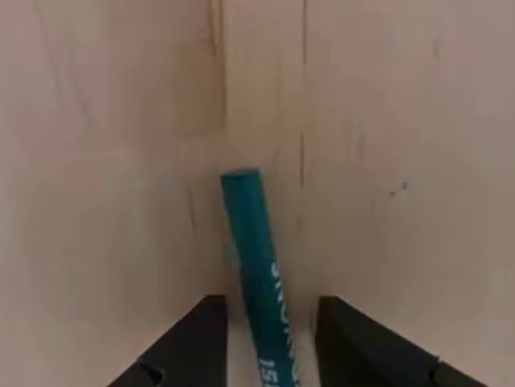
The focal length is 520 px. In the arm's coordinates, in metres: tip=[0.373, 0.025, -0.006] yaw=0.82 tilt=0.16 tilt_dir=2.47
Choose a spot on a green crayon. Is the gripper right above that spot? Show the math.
Green crayon: at (269, 335)
Going straight down, the gripper lands at: (280, 316)
Gap right in the picture ≈ -0.002 m
Gap up in the picture ≈ -0.002 m
Picture right, in the arm's axes = (cos(yaw), sin(yaw)) = (cos(0.82), sin(0.82)) = (0.682, 0.731)
Picture up, in the arm's axes = (-sin(yaw), cos(yaw)) = (-0.731, 0.682)
Move = gap right × picture right + gap up × picture up = -0.002 × (0.682, 0.731) + (-0.002) × (-0.731, 0.682) = (0.000, -0.003) m
Goal = tip + move = (0.373, 0.025) + (0.000, -0.003) = (0.373, 0.022) m
Distance to move = √(0.000² + (-0.003)²) = 0.003 m
Lined up (within 0.02 m)? 0.003 < 0.02, so yes
